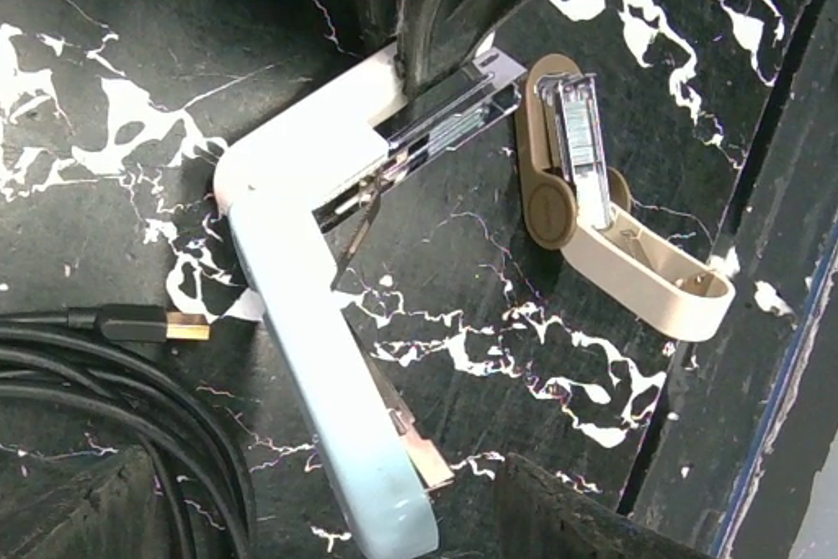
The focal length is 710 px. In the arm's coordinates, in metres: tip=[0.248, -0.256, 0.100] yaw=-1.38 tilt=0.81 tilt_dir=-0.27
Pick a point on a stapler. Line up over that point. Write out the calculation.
Stapler: pixel (325, 347)
Spot straight below the gripper: (211, 391)
Offset right in the image ≈ 0.010 m
Offset up in the image ≈ 0.021 m
Image right, in the arm's axes = (cos(yaw), sin(yaw)) = (cos(-1.38), sin(-1.38)) = (0.190, -0.982)
Image up, in the arm's axes = (-sin(yaw), cos(yaw)) = (0.982, 0.190)
Move = offset right × image right + offset up × image up = 0.010 × (0.190, -0.982) + 0.021 × (0.982, 0.190) = (0.023, -0.006) m
Target = tip + move = (0.248, -0.256) + (0.023, -0.006) = (0.271, -0.262) m
Distance to move = √(0.023² + (-0.006)²) = 0.024 m
Already lined up (within 0.02 m)? 0.024 ≥ 0.02, so no
